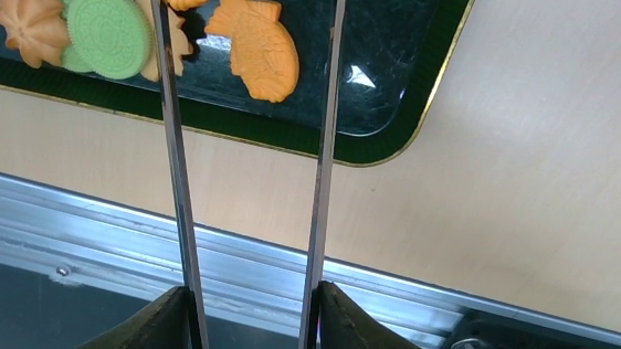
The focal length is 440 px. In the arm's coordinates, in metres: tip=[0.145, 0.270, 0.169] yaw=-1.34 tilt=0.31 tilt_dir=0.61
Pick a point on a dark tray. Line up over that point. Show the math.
Dark tray: at (401, 33)
Going straight down, the gripper lands at: (285, 156)
Error right in the picture ≈ 0.058 m
Error up in the picture ≈ 0.062 m
Picture right, in the arm's axes = (cos(yaw), sin(yaw)) = (cos(-1.34), sin(-1.34)) = (0.229, -0.973)
Picture up, in the arm's axes = (-sin(yaw), cos(yaw)) = (0.973, 0.229)
Move = error right × picture right + error up × picture up = 0.058 × (0.229, -0.973) + 0.062 × (0.973, 0.229) = (0.074, -0.042) m
Target = tip + move = (0.145, 0.270) + (0.074, -0.042) = (0.219, 0.228) m
Distance to move = √(0.074² + (-0.042)²) = 0.085 m
Lined up before moving (within 0.02 m)? 0.085 ≥ 0.02, so no
